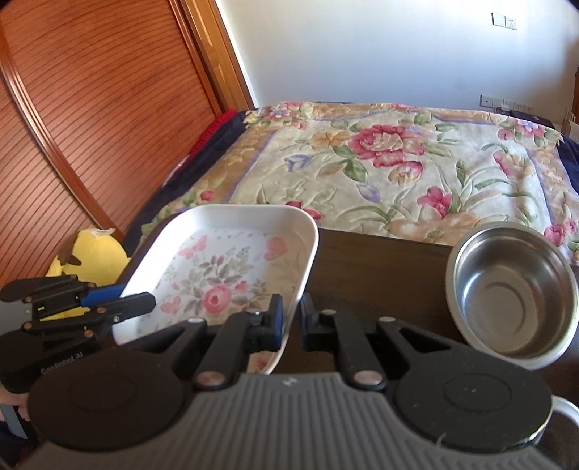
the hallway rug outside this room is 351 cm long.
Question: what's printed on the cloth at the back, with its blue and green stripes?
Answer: no stripes, it's a floral print

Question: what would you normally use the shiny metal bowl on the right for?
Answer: holding or mixing food

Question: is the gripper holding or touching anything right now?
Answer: it looks like it's gripping the edge of the white tray with the floral print.

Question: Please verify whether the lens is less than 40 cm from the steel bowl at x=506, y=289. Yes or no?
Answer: yes

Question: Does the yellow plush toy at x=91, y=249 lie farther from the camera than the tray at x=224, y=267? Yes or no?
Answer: yes

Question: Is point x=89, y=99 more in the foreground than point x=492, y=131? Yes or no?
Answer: yes

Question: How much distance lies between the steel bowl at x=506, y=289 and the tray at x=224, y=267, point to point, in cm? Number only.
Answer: 24.4

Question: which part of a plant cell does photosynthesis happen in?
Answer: the chloroplasts

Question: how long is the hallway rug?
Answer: the hallway rug is 351 cm long.

